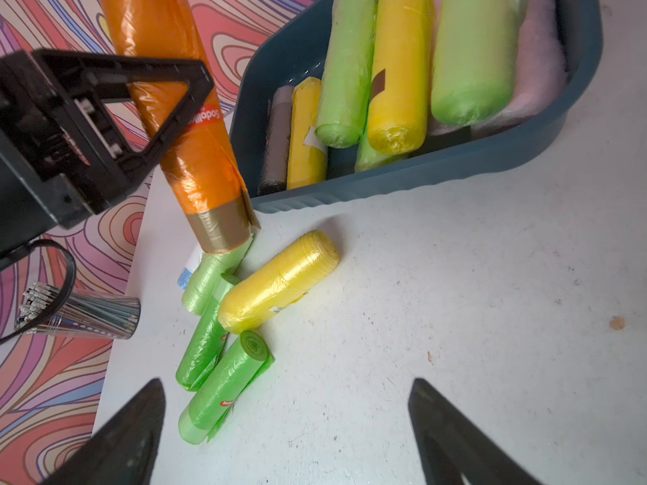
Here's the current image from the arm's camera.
If the yellow roll near 306,262 is going to bump into the pale green roll near 481,11 by moving sideways, it has to move which way in the picture, right or left? Format: JSON
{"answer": "right"}
Were both items moved onto the same ray from the camera without changing their distances, which would be the occluder, the yellow roll near 306,262 or the orange roll near 148,12? Format: JSON
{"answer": "the orange roll"}
Scrolling through this picture from its upper end, which of the yellow roll near 306,262 or the pale green roll near 481,11 do you come across first? Format: JSON
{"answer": "the pale green roll"}
Which way should the camera pan to bring the pale green roll near 481,11 to the middle of the frame: right or left? Format: JSON
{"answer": "right"}
Poking the orange roll near 148,12 so it moves toward the image's vertical centre line: right or left side? Format: JSON
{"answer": "left"}
A point further along the ray from the orange roll near 148,12 past the yellow roll near 306,262 lies on which side of the yellow roll near 306,262, right or left? Format: JSON
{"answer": "right"}
